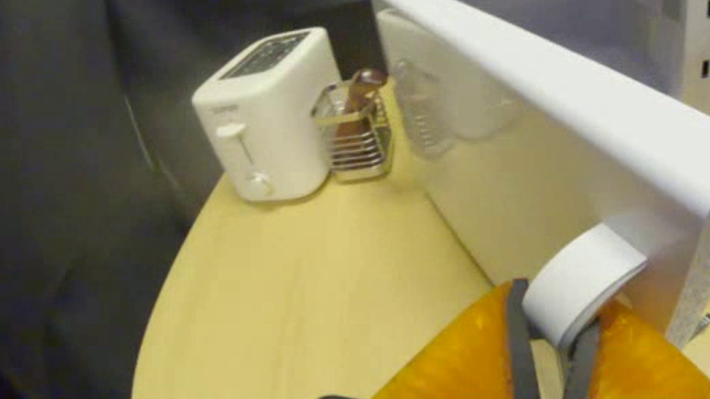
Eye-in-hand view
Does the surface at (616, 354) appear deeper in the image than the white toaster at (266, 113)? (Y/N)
N
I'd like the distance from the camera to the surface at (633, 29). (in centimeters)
43.8 cm
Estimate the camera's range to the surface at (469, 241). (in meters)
0.365 m
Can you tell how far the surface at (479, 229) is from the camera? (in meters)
0.303 m
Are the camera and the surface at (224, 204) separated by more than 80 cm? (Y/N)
N
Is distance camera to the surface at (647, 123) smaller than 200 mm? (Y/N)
Y
